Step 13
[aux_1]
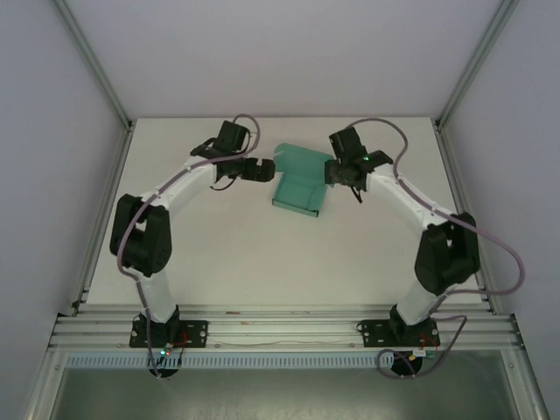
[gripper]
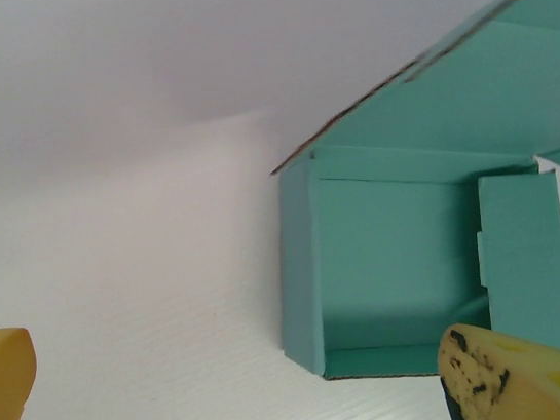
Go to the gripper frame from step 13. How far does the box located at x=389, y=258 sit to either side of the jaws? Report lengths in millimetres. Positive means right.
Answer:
92
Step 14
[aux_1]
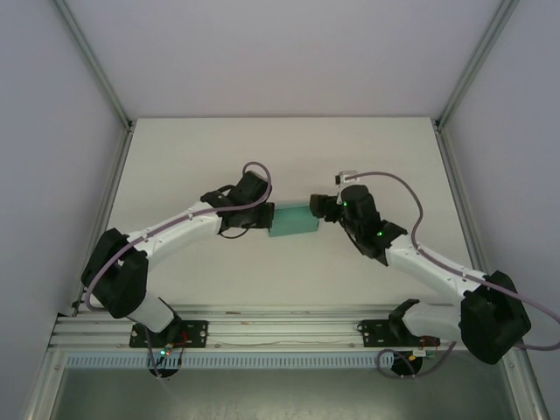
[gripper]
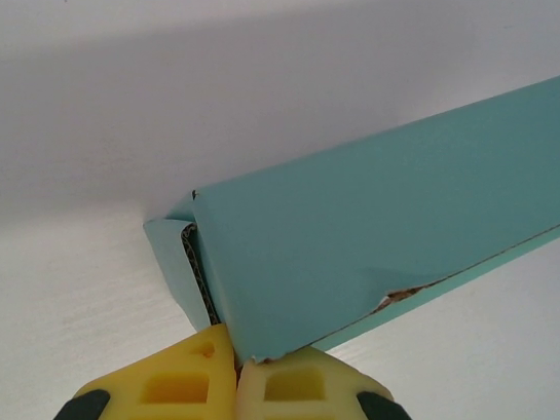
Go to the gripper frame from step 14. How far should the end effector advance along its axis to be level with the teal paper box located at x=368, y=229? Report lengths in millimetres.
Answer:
11
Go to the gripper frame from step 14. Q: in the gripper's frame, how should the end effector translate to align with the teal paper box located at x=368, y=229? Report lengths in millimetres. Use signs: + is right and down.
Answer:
[29, -26]
